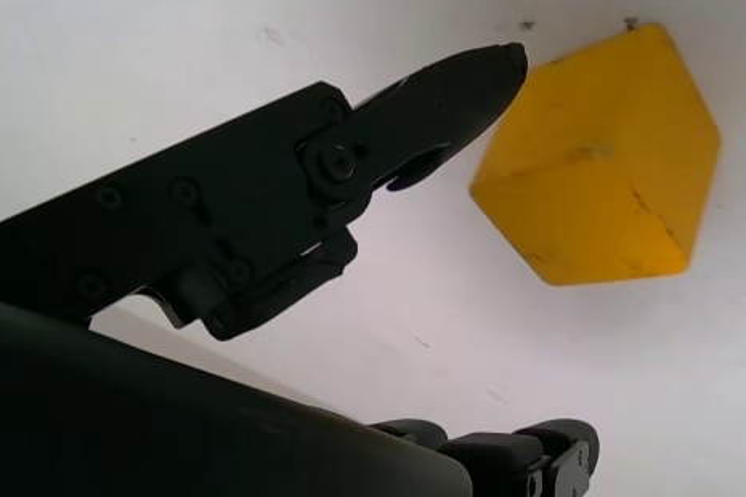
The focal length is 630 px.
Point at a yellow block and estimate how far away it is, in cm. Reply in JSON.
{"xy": [592, 180], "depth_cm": 15.4}
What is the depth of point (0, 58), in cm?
36.5
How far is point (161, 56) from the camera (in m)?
0.288
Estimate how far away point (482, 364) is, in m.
0.400
